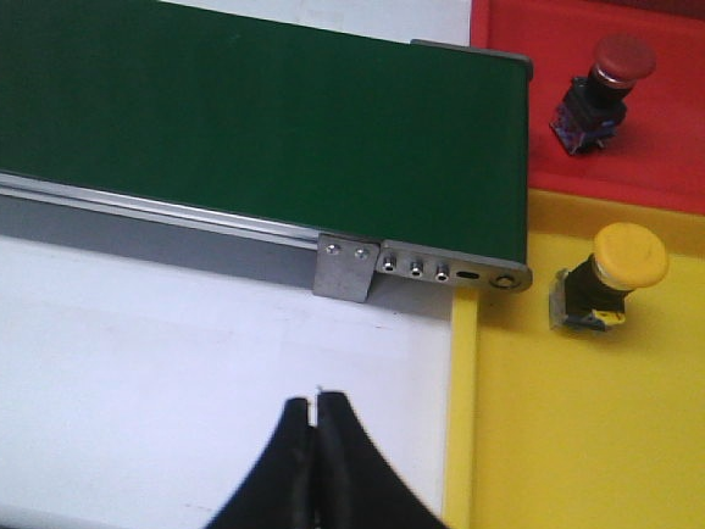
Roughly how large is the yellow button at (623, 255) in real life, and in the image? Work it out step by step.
Real size ≈ 3.6 cm
Edges: (596, 261), (664, 248)
Size in pixels = √((664 − 596)² + (261 − 248)²) = 69 px
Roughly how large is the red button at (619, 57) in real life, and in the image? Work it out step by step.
Real size ≈ 3.6 cm
Edges: (595, 57), (654, 57)
Size in pixels = 654 − 595 = 59 px
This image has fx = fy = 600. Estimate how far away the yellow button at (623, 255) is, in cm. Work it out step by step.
Distance = focal length × real size / size in pixels = 600 × 3.6 / 69 = 31.3 cm
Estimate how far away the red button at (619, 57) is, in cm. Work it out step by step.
Distance = focal length × real size / size in pixels = 600 × 3.6 / 59 = 36.6 cm
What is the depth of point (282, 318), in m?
0.37
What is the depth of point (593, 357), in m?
0.36
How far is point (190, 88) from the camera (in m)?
0.36
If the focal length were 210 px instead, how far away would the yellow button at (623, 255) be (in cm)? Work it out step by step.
Distance = focal length × real size / size in pixels = 210 × 3.6 / 69 = 11.0 cm
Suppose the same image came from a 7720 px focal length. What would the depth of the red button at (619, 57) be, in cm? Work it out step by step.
Distance = focal length × real size / size in pixels = 7720 × 3.6 / 59 = 471.1 cm
